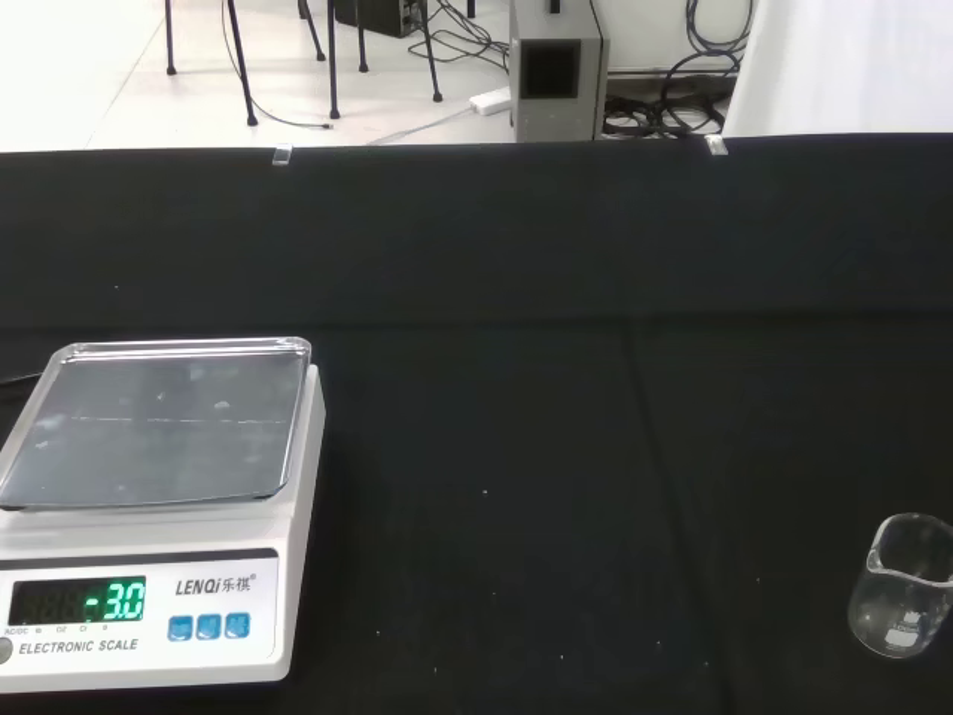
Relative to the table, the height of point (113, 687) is 0.8 inches.
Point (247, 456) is 2.8 inches above the table.
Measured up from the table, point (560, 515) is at 0.0 inches.
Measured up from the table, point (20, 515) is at 2.6 inches.
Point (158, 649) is 1.3 inches above the table.
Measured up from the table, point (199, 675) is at 0.9 inches.
